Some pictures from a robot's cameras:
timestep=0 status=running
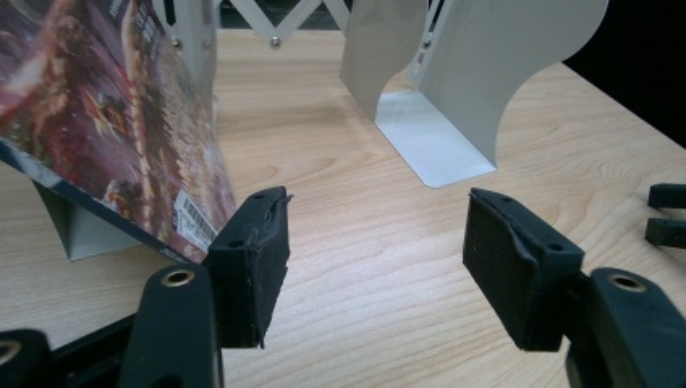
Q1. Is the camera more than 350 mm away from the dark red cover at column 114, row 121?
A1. No.

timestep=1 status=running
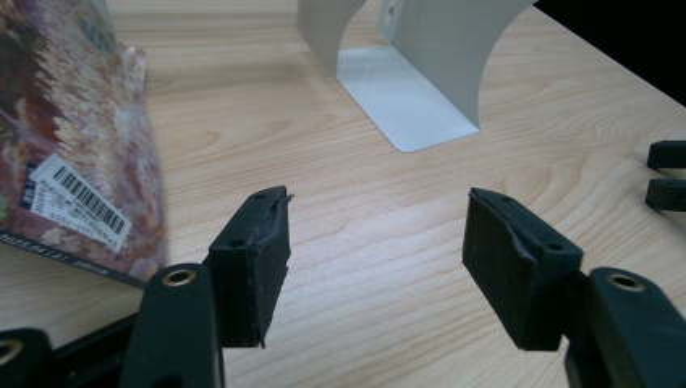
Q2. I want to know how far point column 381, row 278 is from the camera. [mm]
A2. Approx. 188 mm.

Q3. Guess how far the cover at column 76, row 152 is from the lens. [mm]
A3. Approx. 143 mm.

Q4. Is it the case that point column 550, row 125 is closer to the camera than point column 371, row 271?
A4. No.

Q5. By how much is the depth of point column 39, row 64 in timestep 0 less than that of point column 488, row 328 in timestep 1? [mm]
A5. 63 mm.

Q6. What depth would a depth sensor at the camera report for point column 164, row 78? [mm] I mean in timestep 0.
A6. Approx. 226 mm.

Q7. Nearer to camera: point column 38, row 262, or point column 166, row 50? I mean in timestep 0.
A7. Point column 38, row 262.

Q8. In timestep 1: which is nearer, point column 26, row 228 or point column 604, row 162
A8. Point column 26, row 228.

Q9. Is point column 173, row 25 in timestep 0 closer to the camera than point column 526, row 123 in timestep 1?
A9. Yes.

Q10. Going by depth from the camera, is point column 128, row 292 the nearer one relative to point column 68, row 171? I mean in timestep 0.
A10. No.

